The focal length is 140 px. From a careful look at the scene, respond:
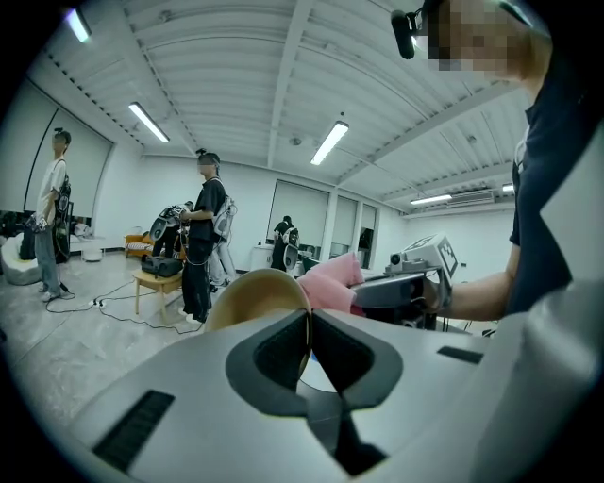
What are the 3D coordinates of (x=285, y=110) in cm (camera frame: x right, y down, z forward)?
(-28.4, -196.4, 171.2)

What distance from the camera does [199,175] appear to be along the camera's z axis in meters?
3.00

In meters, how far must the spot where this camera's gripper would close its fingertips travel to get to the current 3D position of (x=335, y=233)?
4.22

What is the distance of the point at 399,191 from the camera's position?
3615 millimetres

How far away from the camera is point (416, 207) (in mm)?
4083

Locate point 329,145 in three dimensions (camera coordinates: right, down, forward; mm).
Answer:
(406, -1501, 2005)

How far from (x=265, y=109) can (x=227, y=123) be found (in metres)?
0.85

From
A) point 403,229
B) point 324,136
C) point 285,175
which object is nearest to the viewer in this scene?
point 324,136

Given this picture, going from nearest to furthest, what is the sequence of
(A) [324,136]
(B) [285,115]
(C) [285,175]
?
(B) [285,115], (A) [324,136], (C) [285,175]

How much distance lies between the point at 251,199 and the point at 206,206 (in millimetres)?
2555

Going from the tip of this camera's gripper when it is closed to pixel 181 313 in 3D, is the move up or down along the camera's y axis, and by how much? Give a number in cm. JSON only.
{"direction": "down", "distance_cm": 80.8}

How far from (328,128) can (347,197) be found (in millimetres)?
2456

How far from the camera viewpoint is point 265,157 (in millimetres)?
3142

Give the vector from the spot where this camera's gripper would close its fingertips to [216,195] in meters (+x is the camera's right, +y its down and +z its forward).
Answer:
(-0.833, -0.473, 1.080)

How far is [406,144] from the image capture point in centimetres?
169.3

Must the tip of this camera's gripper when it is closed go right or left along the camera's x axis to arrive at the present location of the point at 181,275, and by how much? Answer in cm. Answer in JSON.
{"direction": "left", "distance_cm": 133.1}

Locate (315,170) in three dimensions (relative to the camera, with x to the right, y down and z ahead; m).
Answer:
(0.303, -1.849, 3.537)

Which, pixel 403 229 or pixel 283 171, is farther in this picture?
pixel 403 229

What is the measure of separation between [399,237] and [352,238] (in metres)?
2.06

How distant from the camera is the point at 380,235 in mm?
4491

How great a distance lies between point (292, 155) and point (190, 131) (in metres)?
2.32

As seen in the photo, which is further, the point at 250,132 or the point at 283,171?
the point at 283,171

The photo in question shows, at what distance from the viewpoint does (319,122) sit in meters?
1.88

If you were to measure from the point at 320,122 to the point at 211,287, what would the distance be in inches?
124.08

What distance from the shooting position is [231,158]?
120.15 inches

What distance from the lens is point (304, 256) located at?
3.62 metres

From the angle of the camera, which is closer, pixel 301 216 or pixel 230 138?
pixel 230 138
